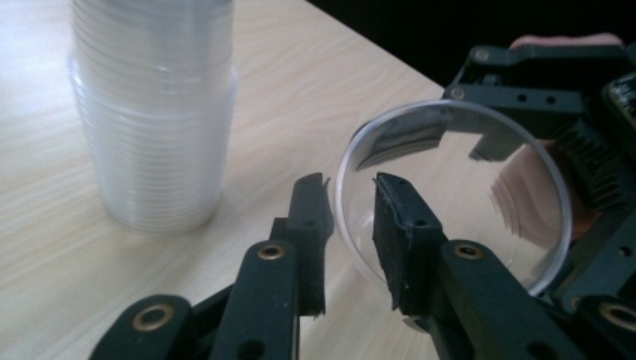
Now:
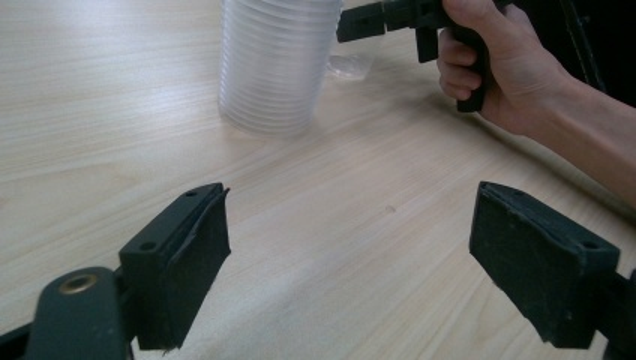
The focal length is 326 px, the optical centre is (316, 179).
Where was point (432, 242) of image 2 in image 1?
[356, 329]
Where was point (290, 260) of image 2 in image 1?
out of view
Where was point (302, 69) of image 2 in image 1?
[196, 171]
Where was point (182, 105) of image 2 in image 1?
[52, 211]
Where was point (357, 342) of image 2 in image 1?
out of view
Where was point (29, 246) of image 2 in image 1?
out of view
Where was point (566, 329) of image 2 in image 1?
on the gripper
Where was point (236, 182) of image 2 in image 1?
hidden
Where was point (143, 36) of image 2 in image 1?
out of view
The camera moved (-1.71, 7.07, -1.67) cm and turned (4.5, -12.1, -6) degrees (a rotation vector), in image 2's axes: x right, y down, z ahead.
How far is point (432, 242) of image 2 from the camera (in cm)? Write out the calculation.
Same point in image 1: (356, 329)
Lens distortion: small
Corrected for the turn = (356, 329) rotated by (-4.5, 12.1, 6) degrees = (413, 377)
Shift in y = 377 - 242 = 135 px
Pixels from centre = 377 - 179 = 198 px
Depth = (focal length · move down - pixels from centre · move ahead) / shift = (326 · 7.07 - 198 · (-1.67)) / 135 = (2304.82 - (-330.66)) / 135 = 2635.48 / 135 = 19.5 cm
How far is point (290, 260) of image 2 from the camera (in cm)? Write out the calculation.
Same point in image 1: out of view, so can't triangulate
Estimated depth ≈ 16.2 cm
